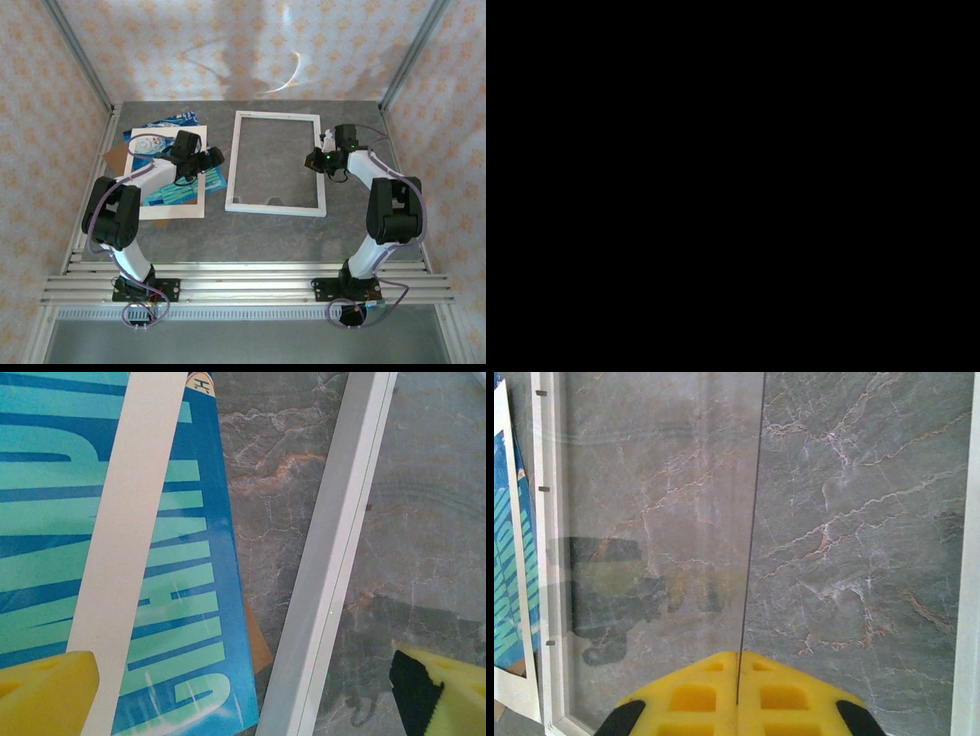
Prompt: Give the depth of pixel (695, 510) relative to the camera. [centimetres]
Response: 20.1

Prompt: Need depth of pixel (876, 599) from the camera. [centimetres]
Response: 14.0

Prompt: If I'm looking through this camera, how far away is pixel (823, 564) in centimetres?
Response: 15.3

